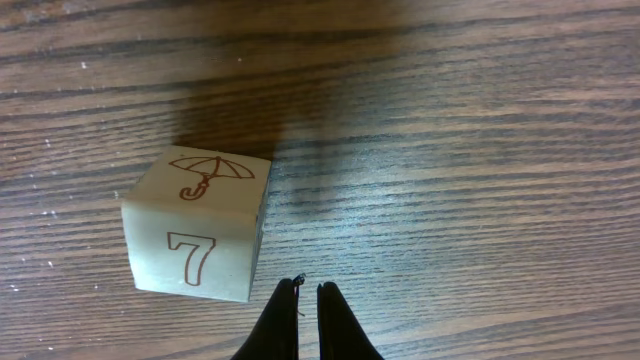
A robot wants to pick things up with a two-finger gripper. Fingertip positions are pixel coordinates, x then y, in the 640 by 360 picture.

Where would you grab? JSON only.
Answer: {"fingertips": [[125, 190], [302, 216]]}

